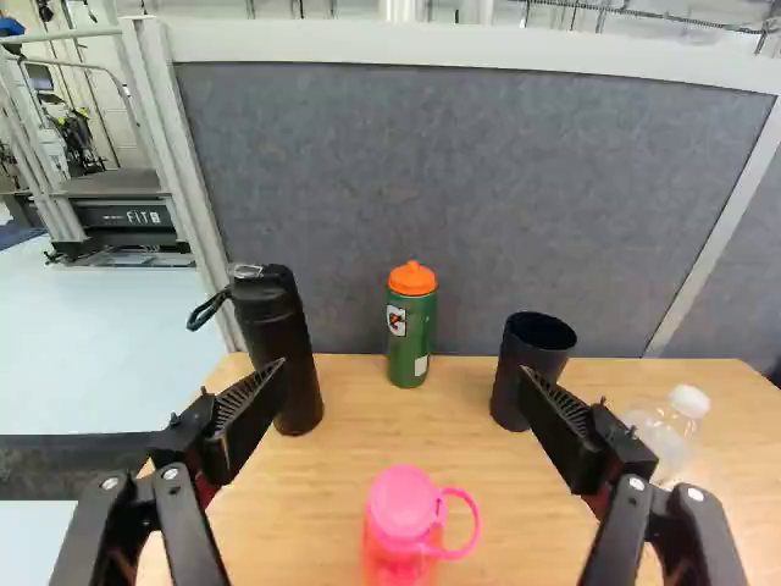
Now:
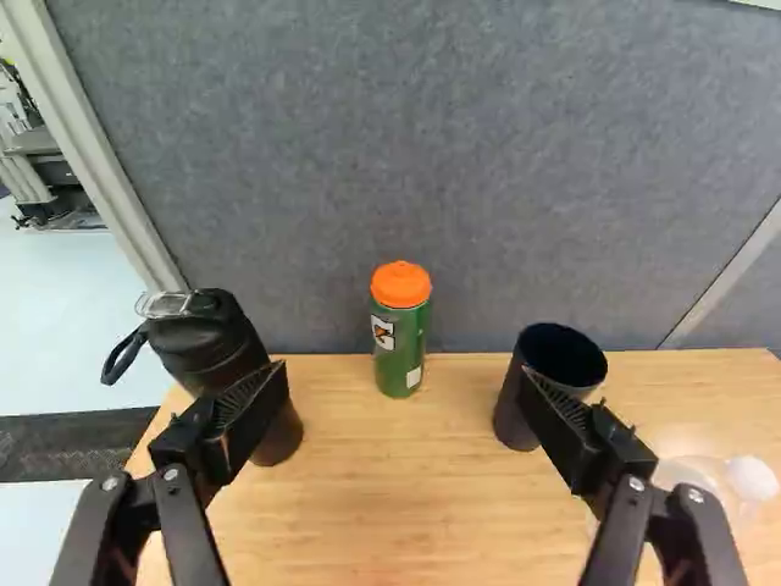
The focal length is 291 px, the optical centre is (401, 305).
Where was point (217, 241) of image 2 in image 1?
[267, 249]
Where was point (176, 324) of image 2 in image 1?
[253, 283]
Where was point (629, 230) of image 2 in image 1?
[595, 247]
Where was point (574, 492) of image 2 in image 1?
on the gripper
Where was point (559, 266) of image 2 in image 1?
[541, 278]
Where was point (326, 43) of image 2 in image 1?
[365, 110]
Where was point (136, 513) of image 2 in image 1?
on the gripper
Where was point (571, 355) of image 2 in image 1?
[551, 340]
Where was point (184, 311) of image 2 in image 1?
[261, 274]
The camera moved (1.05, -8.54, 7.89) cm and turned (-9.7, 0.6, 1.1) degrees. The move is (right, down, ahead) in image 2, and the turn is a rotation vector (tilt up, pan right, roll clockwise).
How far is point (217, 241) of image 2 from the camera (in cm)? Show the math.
In image 1: (267, 249)
Lens distortion: small
Without the rotation = (267, 249) rotated by (9.7, -0.6, -1.1) degrees = (255, 198)
Disparity in y = 198 - 241 = -43 px
Pixels from centre = 198 - 305 = -107 px
Depth = (focal length × move down - pixels from centre × move ahead) / disparity = (291 × (-8.54) - (-107) × 7.89) / (-43) = (-2485.14 - (-844.23)) / (-43) = -1640.91 / (-43) = 38.2 cm
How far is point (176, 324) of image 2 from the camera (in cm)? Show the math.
In image 1: (253, 283)
Lens distortion: small
Without the rotation = (253, 283) rotated by (9.7, -0.6, -1.1) degrees = (244, 235)
Disparity in y = 235 - 324 = -89 px
Pixels from centre = 235 - 305 = -70 px
Depth = (focal length × move down - pixels from centre × move ahead) / disparity = (291 × (-8.54) - (-70) × 7.89) / (-89) = (-2485.14 - (-552.3)) / (-89) = -1932.84 / (-89) = 21.7 cm
